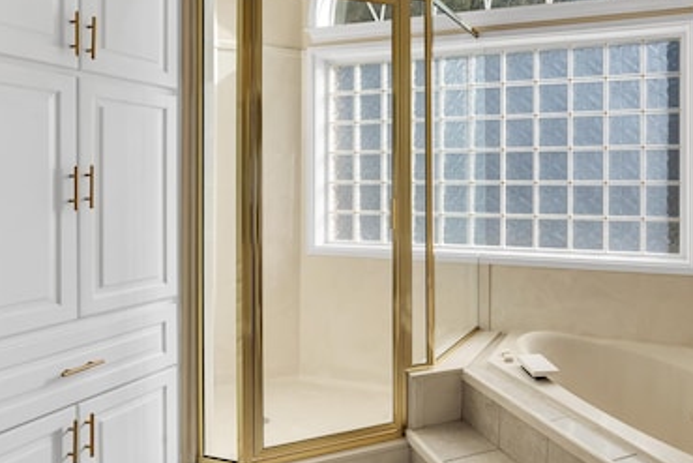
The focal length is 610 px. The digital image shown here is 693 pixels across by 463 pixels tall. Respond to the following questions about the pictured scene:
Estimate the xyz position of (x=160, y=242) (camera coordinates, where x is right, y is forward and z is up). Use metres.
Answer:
(-0.60, 2.14, -0.03)

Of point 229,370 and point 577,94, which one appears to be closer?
point 229,370

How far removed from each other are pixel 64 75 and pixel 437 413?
5.78ft

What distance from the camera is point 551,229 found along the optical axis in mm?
2989

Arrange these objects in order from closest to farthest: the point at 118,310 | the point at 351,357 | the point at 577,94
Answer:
1. the point at 118,310
2. the point at 351,357
3. the point at 577,94

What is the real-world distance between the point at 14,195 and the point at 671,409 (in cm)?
242

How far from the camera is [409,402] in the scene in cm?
244

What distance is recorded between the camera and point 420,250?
2486 millimetres

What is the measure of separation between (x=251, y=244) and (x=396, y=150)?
65 cm

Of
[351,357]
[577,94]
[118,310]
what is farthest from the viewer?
[577,94]

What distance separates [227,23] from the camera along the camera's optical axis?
216 centimetres

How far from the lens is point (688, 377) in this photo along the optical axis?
7.63 ft

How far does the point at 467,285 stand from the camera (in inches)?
116

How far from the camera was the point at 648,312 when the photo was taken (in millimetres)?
2656

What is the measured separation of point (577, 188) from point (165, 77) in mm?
1947

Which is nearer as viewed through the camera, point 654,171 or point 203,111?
point 203,111

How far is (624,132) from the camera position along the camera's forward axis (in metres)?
2.76

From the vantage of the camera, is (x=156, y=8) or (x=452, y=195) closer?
(x=156, y=8)

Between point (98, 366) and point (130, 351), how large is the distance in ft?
0.41

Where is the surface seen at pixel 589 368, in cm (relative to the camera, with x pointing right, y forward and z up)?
(110, 266, -62)

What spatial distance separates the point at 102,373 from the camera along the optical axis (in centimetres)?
198

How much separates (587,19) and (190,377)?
7.57 feet

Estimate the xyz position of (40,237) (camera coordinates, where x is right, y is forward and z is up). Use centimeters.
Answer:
(-79, 175, -1)
